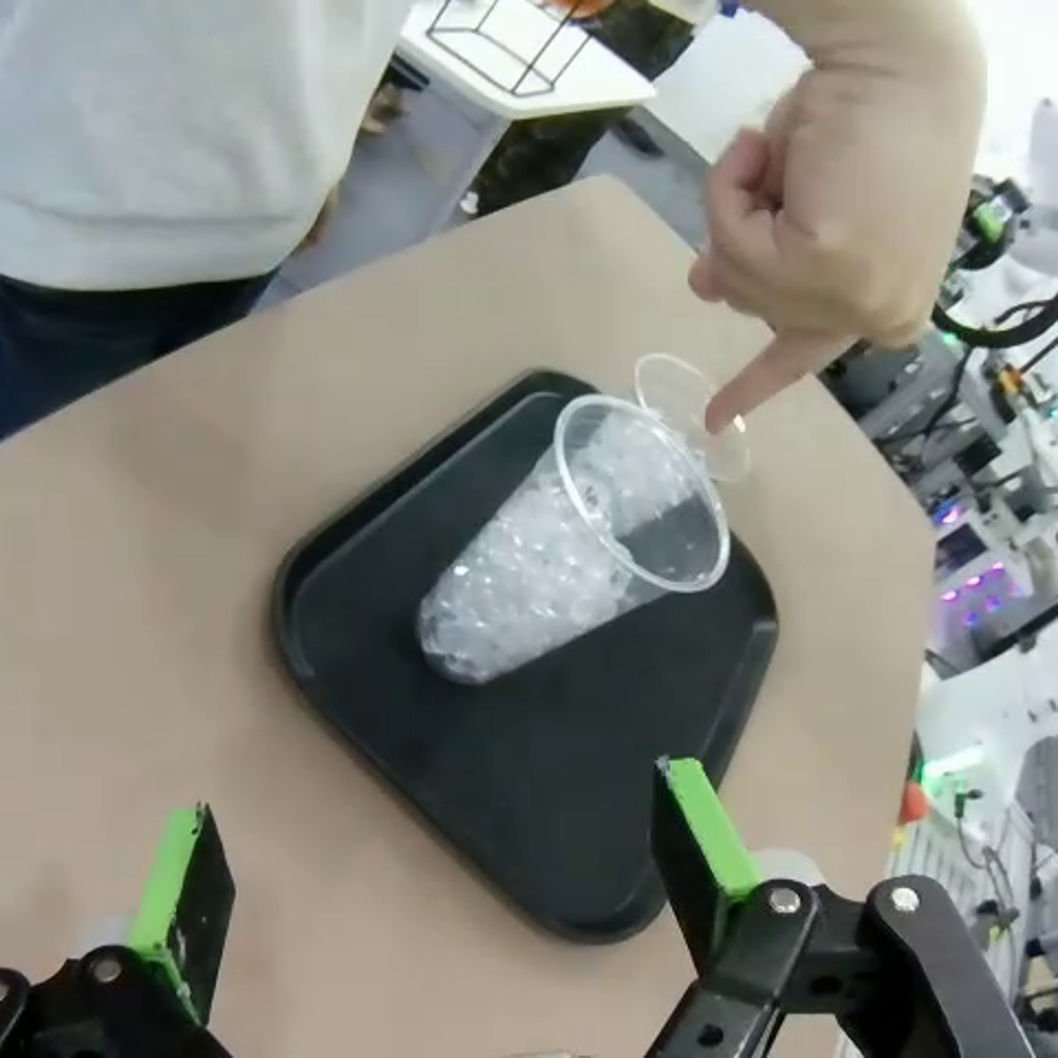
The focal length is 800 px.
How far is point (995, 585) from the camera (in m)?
2.23
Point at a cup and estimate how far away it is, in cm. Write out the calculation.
Position in the image: (651, 538)
Opposite edges: (438, 580), (702, 468)
Apparent size = √((702 - 438)² + (580 - 468)²) = 287 px
Real size ≈ 13.5 cm
Depth = focal length × real size / apparent size = 800 × 13.5 / 287 = 37.6 cm
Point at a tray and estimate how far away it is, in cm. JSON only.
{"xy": [527, 765], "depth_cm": 40.1}
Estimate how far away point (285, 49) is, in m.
0.39
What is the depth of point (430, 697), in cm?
39.6
